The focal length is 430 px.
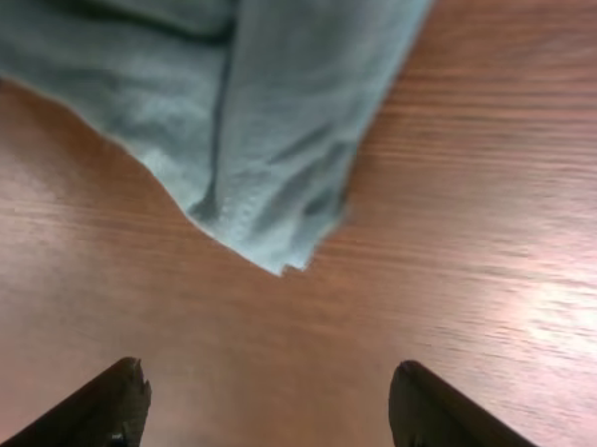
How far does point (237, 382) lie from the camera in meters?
0.17

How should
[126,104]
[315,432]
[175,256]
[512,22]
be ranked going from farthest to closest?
[315,432]
[175,256]
[126,104]
[512,22]

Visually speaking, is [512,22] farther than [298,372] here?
No

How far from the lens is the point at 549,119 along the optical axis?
0.11 metres

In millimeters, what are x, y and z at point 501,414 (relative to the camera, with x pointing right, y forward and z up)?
(69, 152, -65)

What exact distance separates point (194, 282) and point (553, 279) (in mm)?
113

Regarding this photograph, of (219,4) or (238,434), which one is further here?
(238,434)

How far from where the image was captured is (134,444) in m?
0.09

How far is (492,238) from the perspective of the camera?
124mm

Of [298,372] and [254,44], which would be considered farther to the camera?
[298,372]

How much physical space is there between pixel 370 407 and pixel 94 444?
11.9 centimetres

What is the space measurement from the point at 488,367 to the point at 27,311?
18.8cm

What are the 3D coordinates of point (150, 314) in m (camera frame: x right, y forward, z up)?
(-0.059, 0.168, -0.036)

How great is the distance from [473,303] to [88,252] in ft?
0.45

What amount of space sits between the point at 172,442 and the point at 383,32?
200mm

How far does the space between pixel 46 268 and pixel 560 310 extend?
183 mm

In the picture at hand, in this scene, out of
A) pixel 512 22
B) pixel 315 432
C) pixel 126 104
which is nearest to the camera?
pixel 512 22

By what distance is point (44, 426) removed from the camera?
6.0cm

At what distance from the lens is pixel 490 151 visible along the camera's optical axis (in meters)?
0.11

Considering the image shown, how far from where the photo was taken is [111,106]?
12.6 centimetres

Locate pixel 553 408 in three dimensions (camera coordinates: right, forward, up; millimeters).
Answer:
(82, 146, -60)

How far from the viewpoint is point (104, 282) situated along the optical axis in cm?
16.6

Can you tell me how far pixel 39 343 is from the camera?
7.66 inches
